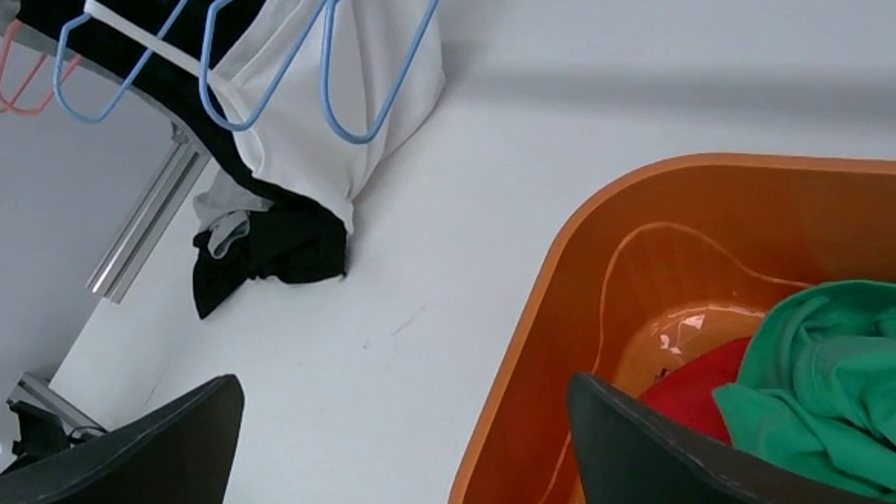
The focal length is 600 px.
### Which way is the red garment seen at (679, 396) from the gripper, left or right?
For alignment with the red garment seen at (679, 396), the direction of travel is right.

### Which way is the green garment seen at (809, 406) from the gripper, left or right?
For alignment with the green garment seen at (809, 406), the direction of travel is right.

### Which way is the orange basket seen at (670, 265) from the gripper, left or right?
For alignment with the orange basket seen at (670, 265), the direction of travel is right.

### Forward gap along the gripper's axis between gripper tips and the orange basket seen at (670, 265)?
The approach depth from the fingertips to the orange basket seen at (670, 265) is about 18.4 cm.

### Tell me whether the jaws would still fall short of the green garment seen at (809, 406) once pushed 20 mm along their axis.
yes

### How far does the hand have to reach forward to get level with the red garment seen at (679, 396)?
To be level with the red garment seen at (679, 396), the gripper must still advance 10.7 cm.

